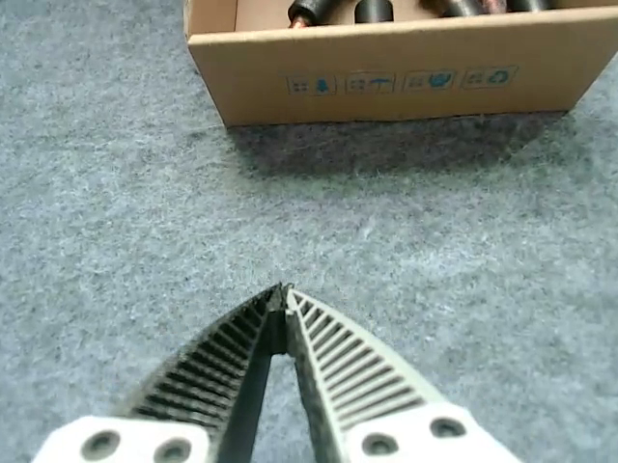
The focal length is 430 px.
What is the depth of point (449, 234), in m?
0.168
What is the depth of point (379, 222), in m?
0.173
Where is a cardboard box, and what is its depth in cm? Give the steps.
Position in the image: (423, 65)
Edge pixels: (196, 63), (606, 63)
Apparent size = 606 - 196 = 410 px
Real size ~ 14.3 cm
Depth = focal length * real size / apparent size = 430 * 14.3 / 410 = 15.0 cm
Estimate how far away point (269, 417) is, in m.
0.151
